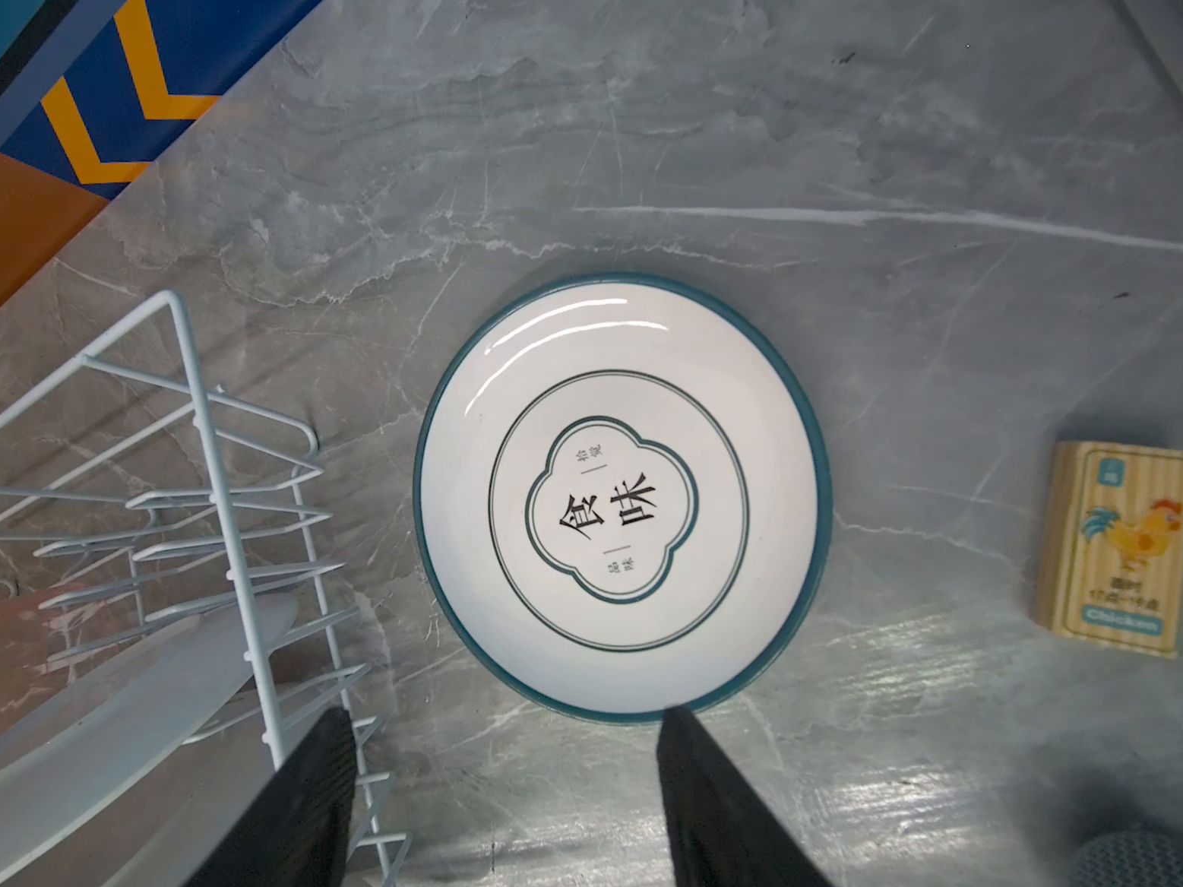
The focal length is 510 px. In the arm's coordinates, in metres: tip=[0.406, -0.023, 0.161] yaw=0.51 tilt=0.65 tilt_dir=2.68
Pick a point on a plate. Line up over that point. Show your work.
Plate: pixel (621, 489)
Where the gripper would land: (637, 582)
Offset right in the picture ≈ -0.006 m
Offset up in the picture ≈ 0.038 m
Picture right, in the arm's axes = (cos(yaw), sin(yaw)) = (cos(0.51), sin(0.51)) = (0.873, 0.488)
Picture up, in the arm's axes = (-sin(yaw), cos(yaw)) = (-0.488, 0.873)
Move = offset right × picture right + offset up × picture up = -0.006 × (0.873, 0.488) + 0.038 × (-0.488, 0.873) = (-0.024, 0.030) m
New position = tip + move = (0.406, -0.023) + (-0.024, 0.030) = (0.382, 0.007) m
Length of the move = √((-0.024)² + 0.030²) = 0.038 m
Lined up to begin with (within 0.02 m)? 0.038 ≥ 0.02, so no
